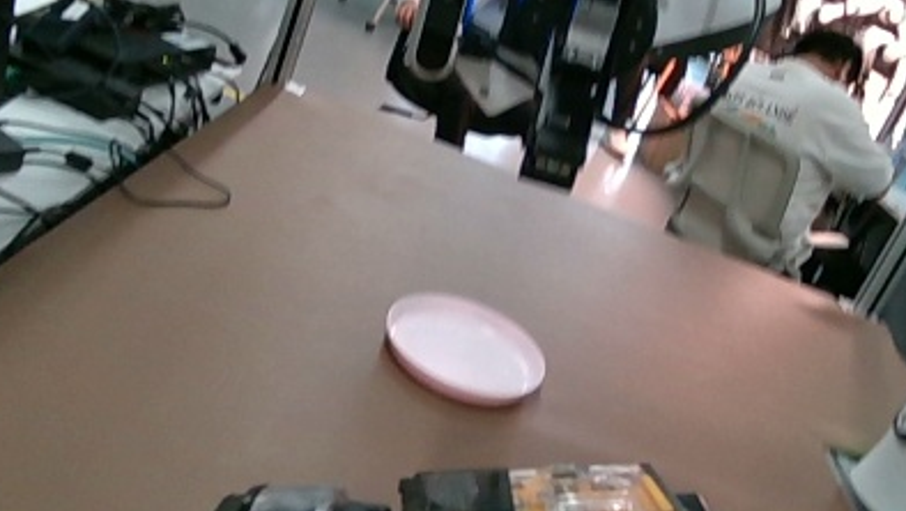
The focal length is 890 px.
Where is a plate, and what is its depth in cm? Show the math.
Location: (454, 344)
Edges: (389, 312), (537, 386)
Size in the image = sqrt((537 - 389)^2 + (386 - 312)^2) = 165 px
Physical size: about 17.9 cm
Distance = focal length * physical size / size in the image = 890 * 17.9 / 165 = 96.6 cm
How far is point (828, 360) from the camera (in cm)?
141.9
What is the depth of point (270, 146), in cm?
133.3
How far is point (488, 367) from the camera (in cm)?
96.3
